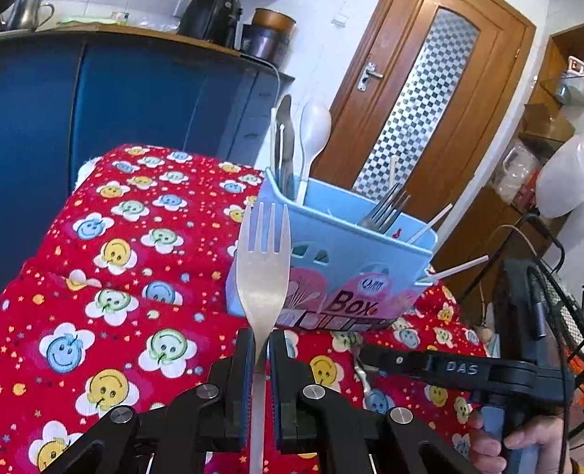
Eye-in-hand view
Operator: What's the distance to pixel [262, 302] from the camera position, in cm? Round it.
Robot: About 13 centimeters
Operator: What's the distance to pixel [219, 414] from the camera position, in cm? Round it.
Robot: About 7 centimeters
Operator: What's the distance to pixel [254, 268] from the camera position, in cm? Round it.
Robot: About 15 centimeters
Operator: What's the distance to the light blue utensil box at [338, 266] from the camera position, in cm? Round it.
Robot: About 20 centimeters
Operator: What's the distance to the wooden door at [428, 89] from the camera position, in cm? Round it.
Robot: About 123 centimeters
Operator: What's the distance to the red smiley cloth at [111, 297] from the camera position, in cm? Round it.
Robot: About 18 centimeters
